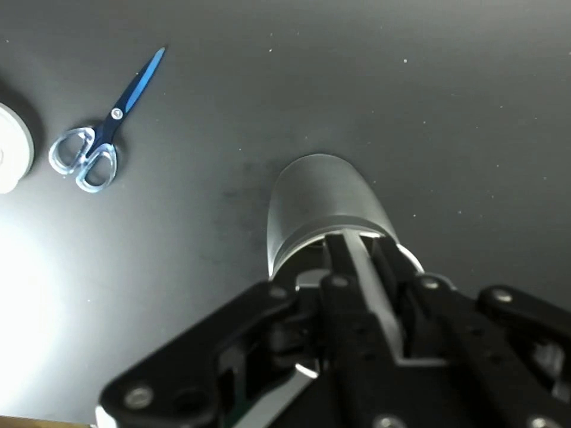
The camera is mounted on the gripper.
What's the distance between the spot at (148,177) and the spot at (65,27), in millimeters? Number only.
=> 151
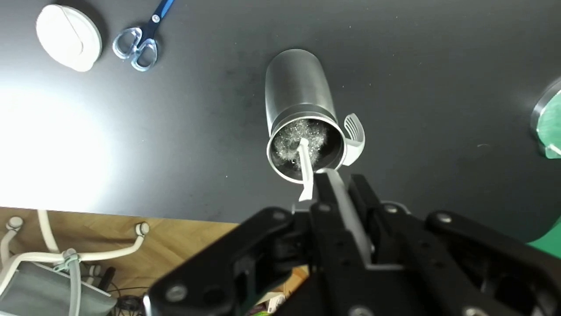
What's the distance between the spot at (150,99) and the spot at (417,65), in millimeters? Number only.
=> 449
